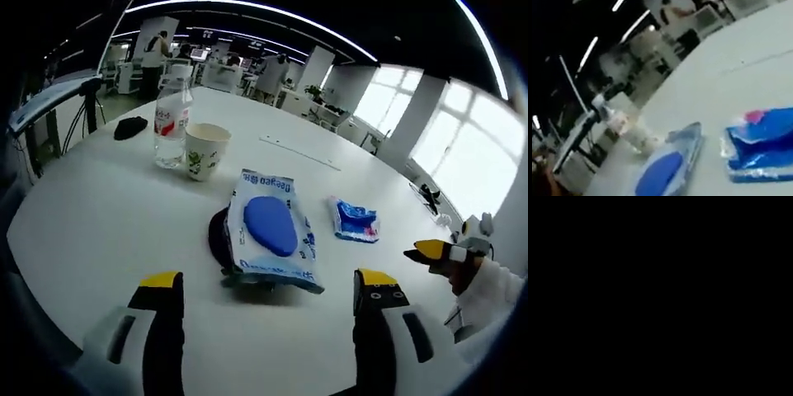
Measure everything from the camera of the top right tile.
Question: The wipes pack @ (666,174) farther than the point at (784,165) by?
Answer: The difference in camera distance, the wipes pack @ (666,174) minus the point at (784,165), is 13.2 centimeters.

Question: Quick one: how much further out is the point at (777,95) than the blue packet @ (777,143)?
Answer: The range offset of the point at (777,95) beyond the blue packet @ (777,143) is 8.9 centimeters.

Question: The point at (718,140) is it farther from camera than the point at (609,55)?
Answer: no

